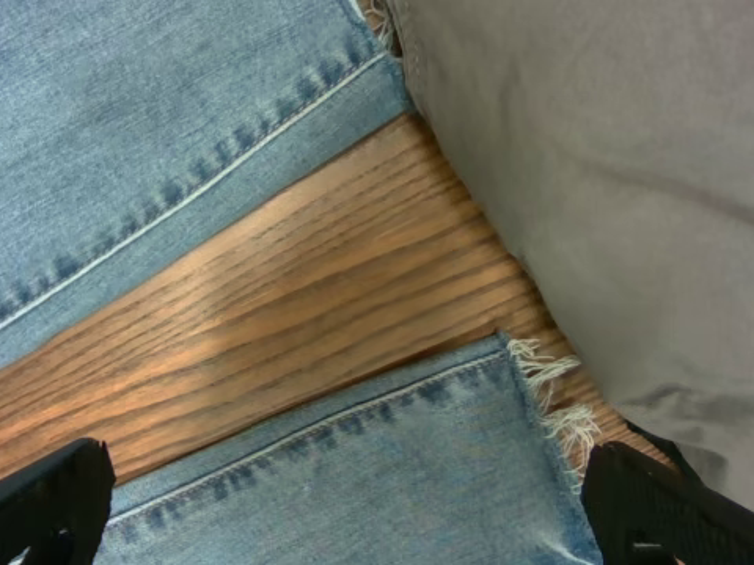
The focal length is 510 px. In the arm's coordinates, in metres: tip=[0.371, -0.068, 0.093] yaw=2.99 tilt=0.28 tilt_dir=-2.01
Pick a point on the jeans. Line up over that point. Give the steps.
Jeans: at (77, 127)
Where the gripper would land: (327, 330)
Offset right in the image ~ -0.088 m
Offset up in the image ~ 0.074 m
Image right, in the arm's axes = (cos(yaw), sin(yaw)) = (cos(2.99), sin(2.99)) = (-0.989, 0.151)
Image up, in the arm's axes = (-sin(yaw), cos(yaw)) = (-0.151, -0.989)
Move = offset right * image right + offset up * image up = -0.088 * (-0.989, 0.151) + 0.074 * (-0.151, -0.989) = (0.076, -0.086) m
Goal = tip + move = (0.371, -0.068) + (0.076, -0.086) = (0.447, -0.154) m
Distance to move = sqrt(0.076**2 + (-0.086)**2) = 0.115 m
Lined up to begin with (within 0.02 m)? 0.115 >= 0.02, so no
